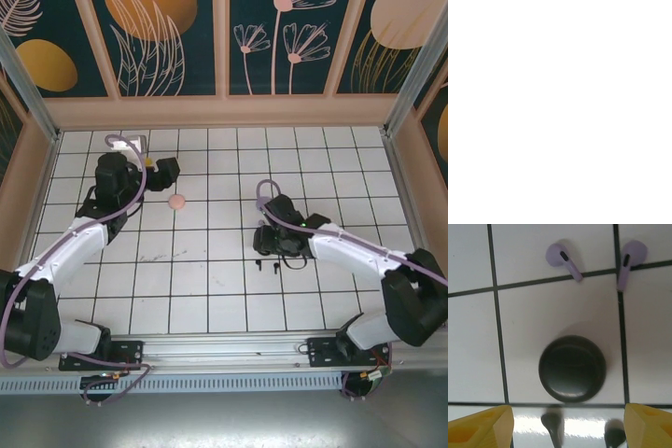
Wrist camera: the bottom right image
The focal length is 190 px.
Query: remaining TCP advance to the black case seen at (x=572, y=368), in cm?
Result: Roughly 4.7 cm.
